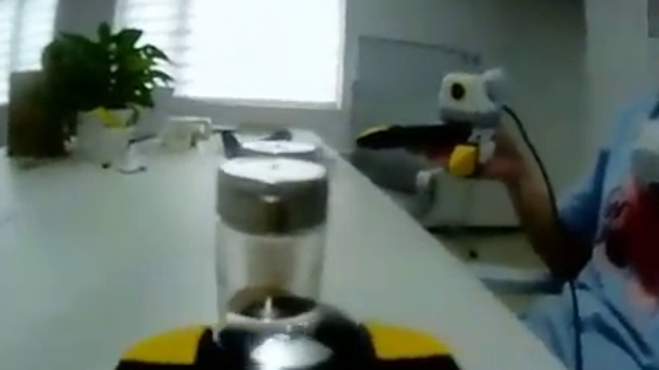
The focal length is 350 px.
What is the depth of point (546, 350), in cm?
17.5
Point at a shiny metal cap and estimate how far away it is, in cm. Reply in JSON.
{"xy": [268, 196], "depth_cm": 14.4}
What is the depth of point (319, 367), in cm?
8.6
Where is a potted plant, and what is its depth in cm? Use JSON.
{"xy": [102, 78], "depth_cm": 77.8}
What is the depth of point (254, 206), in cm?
14.4
